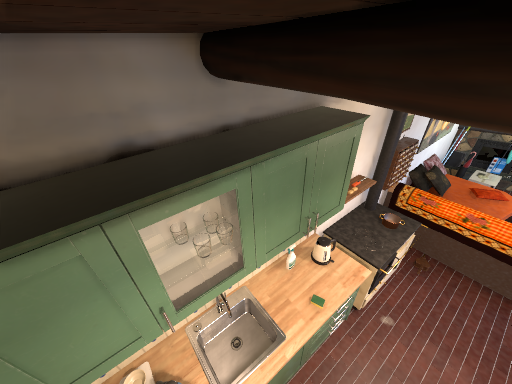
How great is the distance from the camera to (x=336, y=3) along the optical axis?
35.7cm

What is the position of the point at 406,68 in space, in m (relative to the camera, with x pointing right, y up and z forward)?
(0.252, 0.207, 0.359)

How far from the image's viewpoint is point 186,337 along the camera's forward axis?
1.493 meters

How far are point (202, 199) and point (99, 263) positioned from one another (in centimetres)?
35.9

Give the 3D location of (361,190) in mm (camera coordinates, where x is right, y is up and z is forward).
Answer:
(1020, 14, 2074)

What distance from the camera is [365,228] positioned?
2372 millimetres

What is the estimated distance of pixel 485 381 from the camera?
6.322ft

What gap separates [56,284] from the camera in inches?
23.64

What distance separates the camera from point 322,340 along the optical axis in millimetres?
2057

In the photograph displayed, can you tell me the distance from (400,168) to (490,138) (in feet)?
11.122

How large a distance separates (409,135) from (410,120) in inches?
13.83

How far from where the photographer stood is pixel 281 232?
4.037 feet

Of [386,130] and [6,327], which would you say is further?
[386,130]

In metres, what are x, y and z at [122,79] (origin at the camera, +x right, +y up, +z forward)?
(-0.468, 0.395, 0.752)

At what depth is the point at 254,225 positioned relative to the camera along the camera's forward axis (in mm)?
1033

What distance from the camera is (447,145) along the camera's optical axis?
14.780 feet

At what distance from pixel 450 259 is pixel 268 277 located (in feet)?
8.644

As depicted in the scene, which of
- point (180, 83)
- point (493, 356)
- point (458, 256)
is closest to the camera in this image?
point (180, 83)

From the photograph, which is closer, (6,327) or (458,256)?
(6,327)

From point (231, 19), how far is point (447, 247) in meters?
3.614

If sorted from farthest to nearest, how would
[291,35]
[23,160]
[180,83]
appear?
[180,83]
[23,160]
[291,35]

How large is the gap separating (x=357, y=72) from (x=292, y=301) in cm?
166.0

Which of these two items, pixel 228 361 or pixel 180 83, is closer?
pixel 180 83
